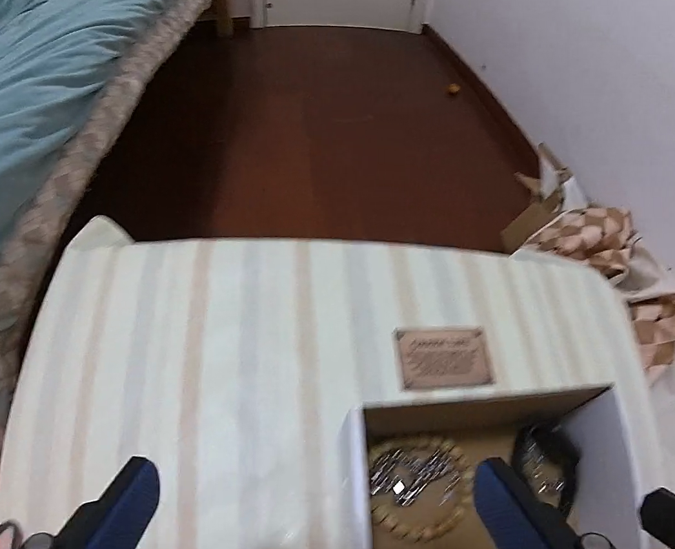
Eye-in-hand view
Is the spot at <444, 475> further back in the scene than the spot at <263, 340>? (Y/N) N
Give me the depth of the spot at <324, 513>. 8.4 in
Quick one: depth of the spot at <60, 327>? 10.7 in
